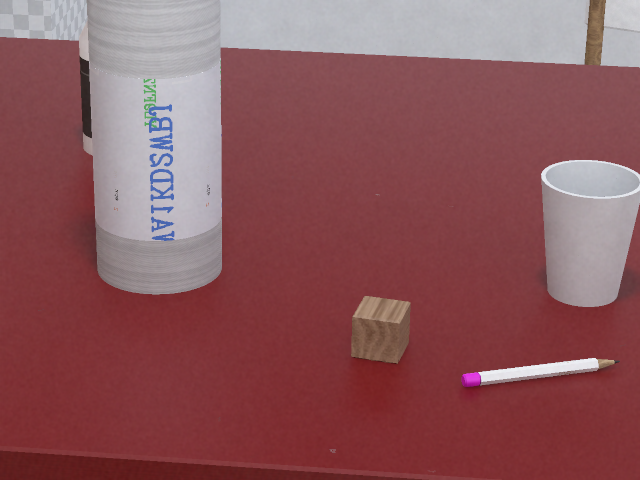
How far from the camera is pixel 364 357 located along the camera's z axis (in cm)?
108.2

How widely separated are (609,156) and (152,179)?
1.496 ft

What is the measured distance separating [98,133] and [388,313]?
0.233 m

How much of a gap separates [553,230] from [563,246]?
1.3 centimetres

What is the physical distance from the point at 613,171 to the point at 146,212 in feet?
1.053

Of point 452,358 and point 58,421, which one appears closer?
point 58,421

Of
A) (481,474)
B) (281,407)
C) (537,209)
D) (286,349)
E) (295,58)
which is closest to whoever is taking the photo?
(481,474)

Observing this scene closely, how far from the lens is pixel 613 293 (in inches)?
45.76

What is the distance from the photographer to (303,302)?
1.157 metres

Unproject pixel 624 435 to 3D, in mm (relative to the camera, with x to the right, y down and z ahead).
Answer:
(180, 115, 1003)

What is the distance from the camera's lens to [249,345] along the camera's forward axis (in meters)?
1.099

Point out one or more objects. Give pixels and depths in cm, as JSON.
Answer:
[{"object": "block", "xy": [380, 329], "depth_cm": 107.1}]

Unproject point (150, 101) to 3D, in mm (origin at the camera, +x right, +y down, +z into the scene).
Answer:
(-110, -90, 1107)

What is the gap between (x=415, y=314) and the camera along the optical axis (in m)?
1.144

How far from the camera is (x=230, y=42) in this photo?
4.439 meters

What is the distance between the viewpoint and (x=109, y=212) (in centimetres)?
115.3

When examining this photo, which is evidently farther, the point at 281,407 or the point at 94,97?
the point at 94,97

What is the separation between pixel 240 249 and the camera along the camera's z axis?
4.051 ft
